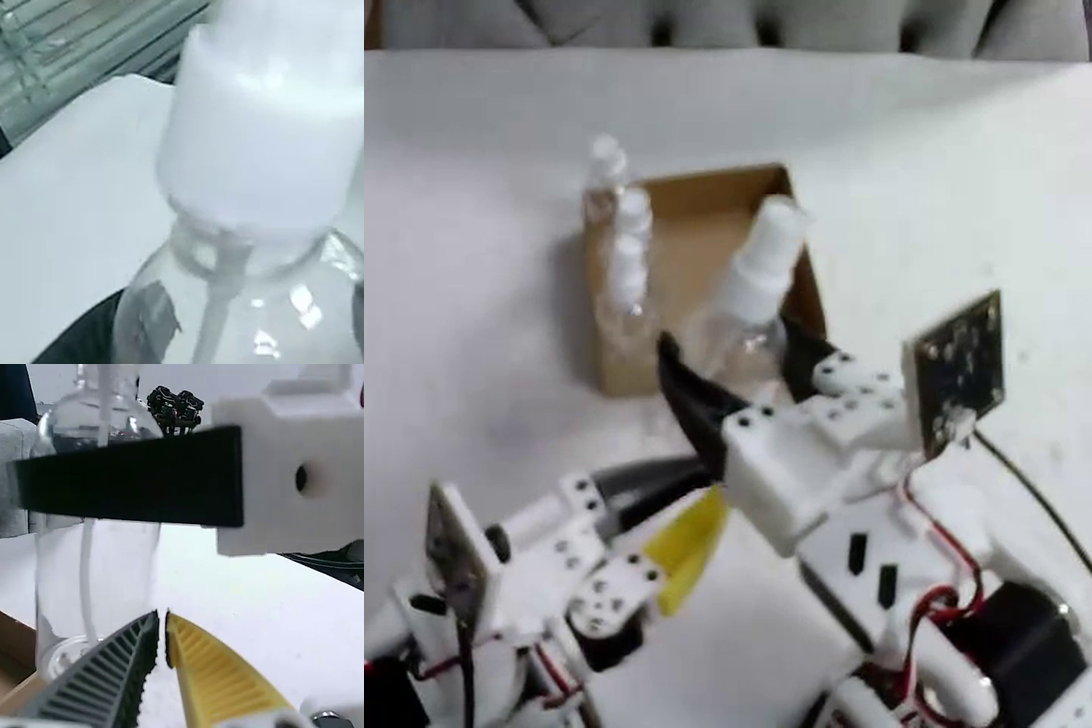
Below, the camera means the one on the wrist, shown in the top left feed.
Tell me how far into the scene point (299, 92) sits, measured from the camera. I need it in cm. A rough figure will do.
Point (299, 92) sits about 7 centimeters away.
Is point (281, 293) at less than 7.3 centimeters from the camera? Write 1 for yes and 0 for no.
0
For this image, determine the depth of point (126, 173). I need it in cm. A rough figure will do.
About 67 centimeters.
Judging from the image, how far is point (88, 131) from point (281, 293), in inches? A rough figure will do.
It comes to 27 inches.
